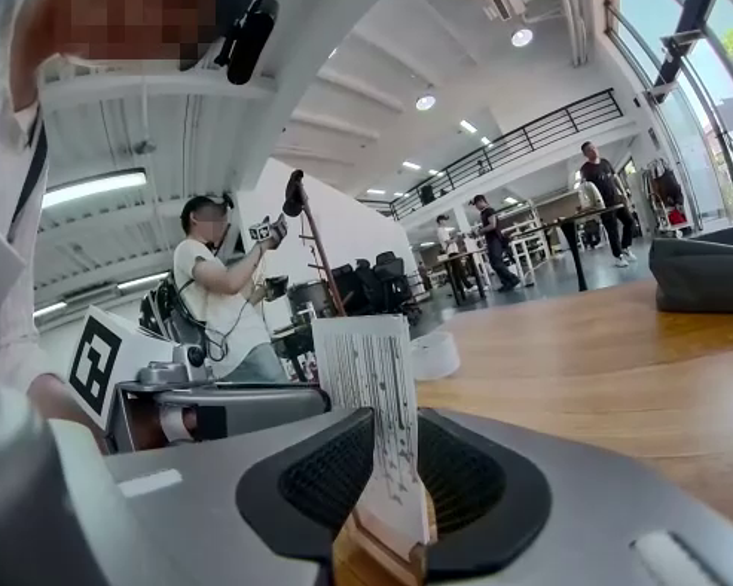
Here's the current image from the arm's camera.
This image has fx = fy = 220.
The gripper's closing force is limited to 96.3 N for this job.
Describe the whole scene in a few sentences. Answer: A gripper with dark, textured pads holds a thin white piece printed with dark streaks above a wooden table. Behind it, a person in a white T-shirt wears a backpack and holds up some equipment, and other people stand near tables farther back. The room is bright and open, with a white ceiling, a railed upper level and tall windows on the right.
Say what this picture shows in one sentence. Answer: It shows a close view of a gripper holding a flat, streaked white piece at a wooden table, with several people in a large, bright workspace behind it.
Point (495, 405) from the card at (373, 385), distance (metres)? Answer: Roughly 0.25 m.
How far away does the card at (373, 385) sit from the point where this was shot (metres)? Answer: 0.10 m from the camera.
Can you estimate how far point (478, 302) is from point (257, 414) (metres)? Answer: They're about 3.27 m apart.
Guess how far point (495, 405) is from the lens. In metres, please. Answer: The depth is 0.25 m.
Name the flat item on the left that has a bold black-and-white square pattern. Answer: A fiducial marker
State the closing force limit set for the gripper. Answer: The gripper's closing force limit is 96.3 N.
